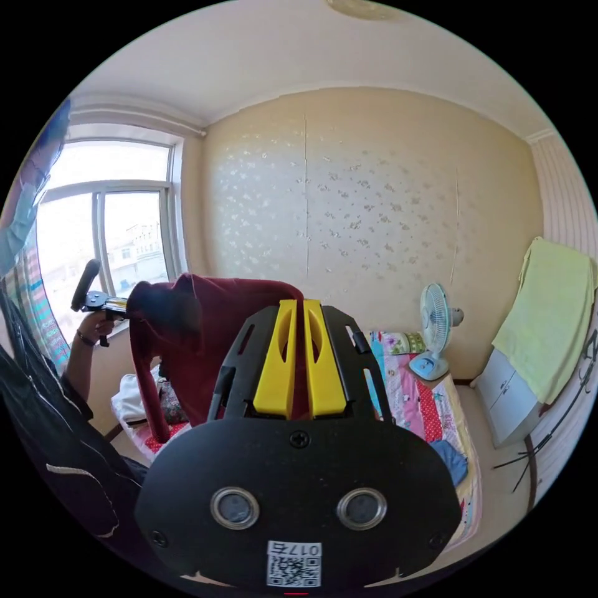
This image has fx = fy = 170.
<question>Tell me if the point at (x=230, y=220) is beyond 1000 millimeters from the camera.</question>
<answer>yes</answer>
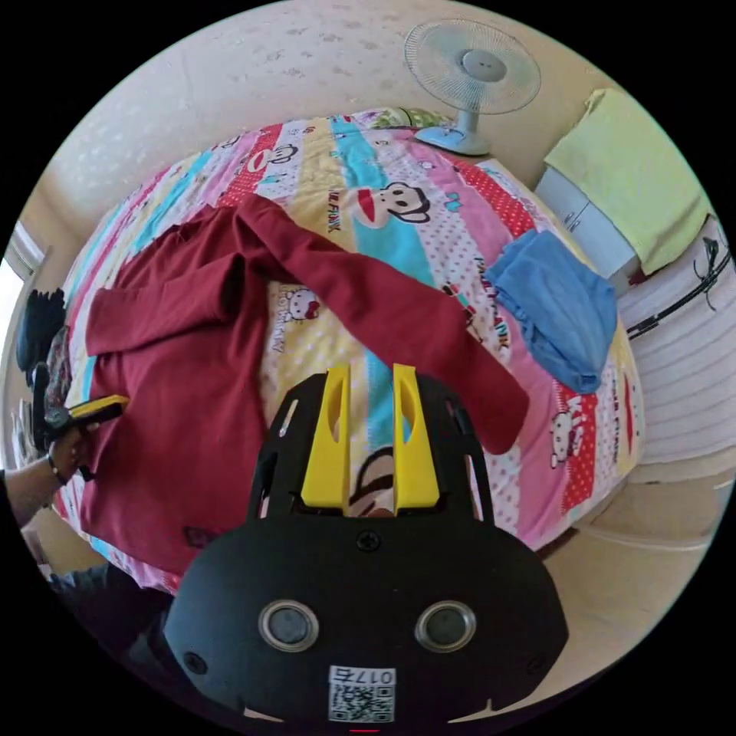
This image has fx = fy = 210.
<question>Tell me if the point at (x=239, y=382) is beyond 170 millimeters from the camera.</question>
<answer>yes</answer>
